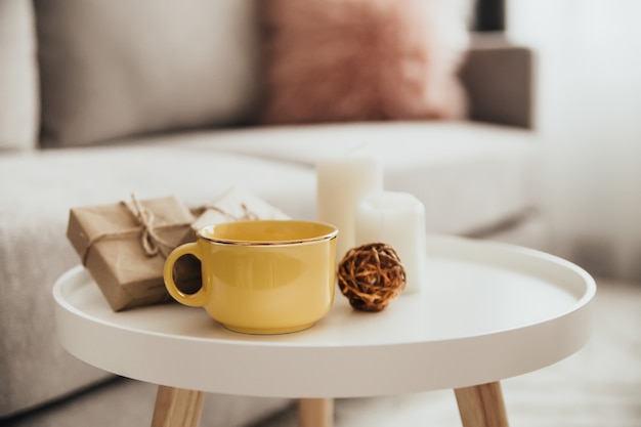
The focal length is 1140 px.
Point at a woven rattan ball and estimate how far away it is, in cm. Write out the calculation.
Position in the image: (371, 276)
Edge pixels: (351, 305), (390, 246)
Apparent span = sqrt((390 - 351)^2 + (305 - 246)^2) = 71 px
True span: about 6.0 cm
Depth = focal length * true span / apparent span = 1140 * 6.0 / 71 = 96.3 cm
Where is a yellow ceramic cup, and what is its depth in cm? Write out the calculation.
Position in the image: (262, 273)
Edge pixels: (164, 275), (334, 271)
Apparent span = sqrt((334 - 164)^2 + (275 - 271)^2) = 170 px
True span: about 13.5 cm
Depth = focal length * true span / apparent span = 1140 * 13.5 / 170 = 90.5 cm
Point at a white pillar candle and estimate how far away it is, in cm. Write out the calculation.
Position in the image: (345, 193)
Edge pixels: (337, 261), (353, 155)
Apparent span = sqrt((353 - 337)^2 + (261 - 155)^2) = 107 px
True span: about 10.6 cm
Depth = focal length * true span / apparent span = 1140 * 10.6 / 107 = 112.9 cm
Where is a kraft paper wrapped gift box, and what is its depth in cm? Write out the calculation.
Position in the image: (129, 247)
Edge pixels: (91, 274), (184, 206)
Apparent span = sqrt((184 - 91)^2 + (274 - 206)^2) = 115 px
True span: about 10.2 cm
Depth = focal length * true span / apparent span = 1140 * 10.2 / 115 = 101.1 cm
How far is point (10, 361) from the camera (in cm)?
111.8
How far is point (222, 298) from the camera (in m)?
0.907
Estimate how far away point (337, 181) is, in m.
1.119
